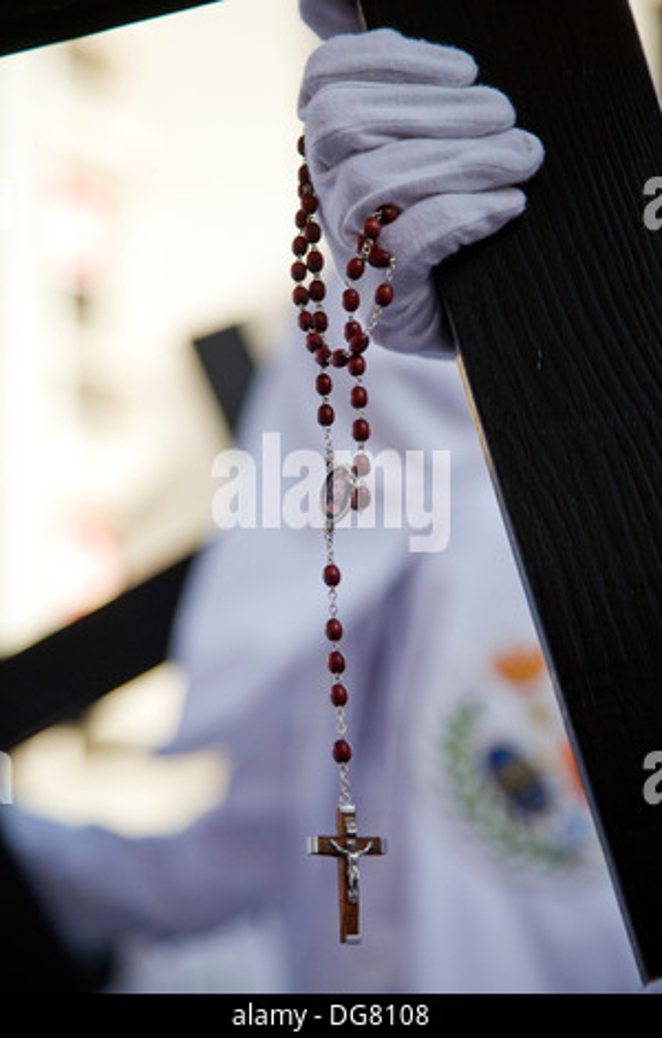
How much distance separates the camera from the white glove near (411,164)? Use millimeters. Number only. 492
